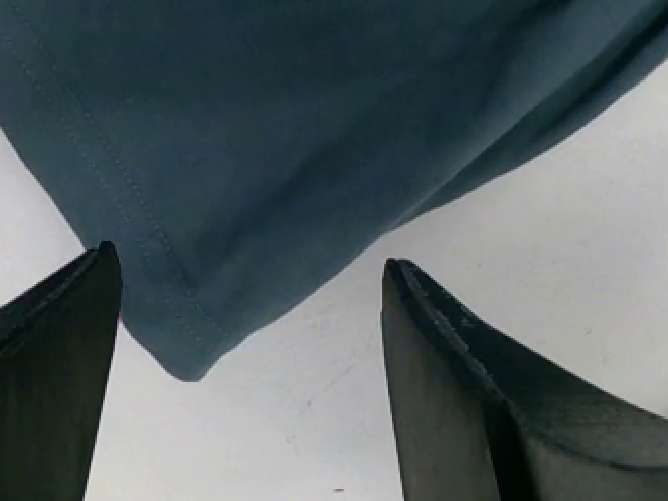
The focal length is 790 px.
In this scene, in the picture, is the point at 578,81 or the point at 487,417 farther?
the point at 578,81

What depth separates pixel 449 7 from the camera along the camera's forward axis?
7.57 inches

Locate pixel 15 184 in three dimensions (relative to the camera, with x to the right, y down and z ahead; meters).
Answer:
(-0.084, -0.017, 0.202)

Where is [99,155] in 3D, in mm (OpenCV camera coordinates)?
(-61, -24, 199)

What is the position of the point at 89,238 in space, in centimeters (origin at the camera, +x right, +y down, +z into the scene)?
(-6.7, -0.3, 21.2)

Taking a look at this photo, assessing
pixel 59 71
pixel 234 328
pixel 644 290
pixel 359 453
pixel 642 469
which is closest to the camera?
pixel 642 469

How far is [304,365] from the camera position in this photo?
0.254 metres

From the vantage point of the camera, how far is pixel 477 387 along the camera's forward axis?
0.290 feet

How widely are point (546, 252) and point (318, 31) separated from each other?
10.2 cm

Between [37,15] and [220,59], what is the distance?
4.5cm

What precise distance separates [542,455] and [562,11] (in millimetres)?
157

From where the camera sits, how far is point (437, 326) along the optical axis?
0.109 m

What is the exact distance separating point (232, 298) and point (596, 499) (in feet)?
0.592

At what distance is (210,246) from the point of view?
0.217 metres

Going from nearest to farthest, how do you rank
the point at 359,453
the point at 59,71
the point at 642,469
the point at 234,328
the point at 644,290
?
the point at 642,469 → the point at 59,71 → the point at 234,328 → the point at 644,290 → the point at 359,453

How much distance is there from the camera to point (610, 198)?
0.236m

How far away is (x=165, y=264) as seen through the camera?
21.8 cm

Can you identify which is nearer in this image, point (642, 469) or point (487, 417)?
point (642, 469)

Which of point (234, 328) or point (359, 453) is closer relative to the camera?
point (234, 328)

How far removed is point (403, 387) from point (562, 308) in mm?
142

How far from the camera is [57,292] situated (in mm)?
117

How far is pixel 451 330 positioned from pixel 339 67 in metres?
0.107

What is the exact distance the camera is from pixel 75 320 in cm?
11.8
